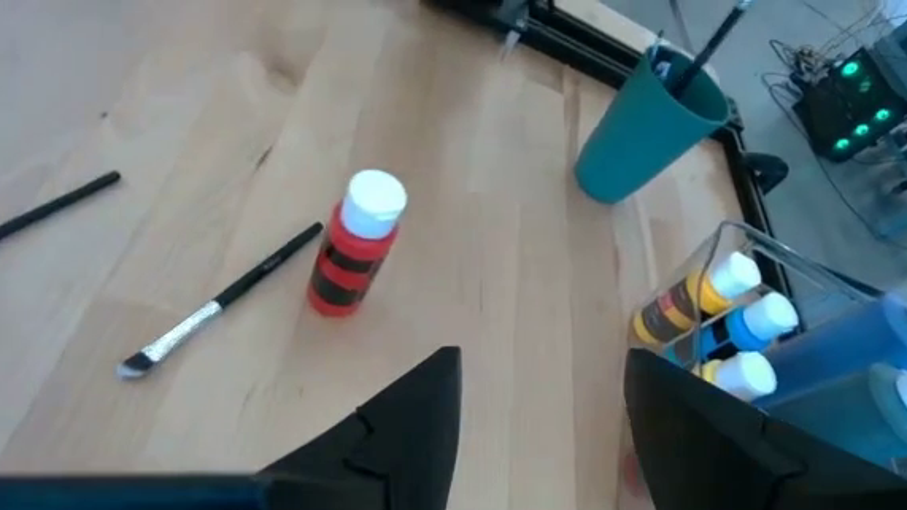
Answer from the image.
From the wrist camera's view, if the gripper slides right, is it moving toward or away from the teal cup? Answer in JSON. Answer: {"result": "toward"}
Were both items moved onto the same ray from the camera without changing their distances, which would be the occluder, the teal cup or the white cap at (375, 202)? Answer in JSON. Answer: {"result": "the white cap"}
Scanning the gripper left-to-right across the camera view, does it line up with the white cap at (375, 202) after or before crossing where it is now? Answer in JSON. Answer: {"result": "before"}
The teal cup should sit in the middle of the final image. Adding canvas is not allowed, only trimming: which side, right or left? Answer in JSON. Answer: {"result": "left"}
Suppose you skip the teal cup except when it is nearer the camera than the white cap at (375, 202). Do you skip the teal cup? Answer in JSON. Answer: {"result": "yes"}
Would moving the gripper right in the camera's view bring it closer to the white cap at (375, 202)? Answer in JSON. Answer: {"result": "no"}
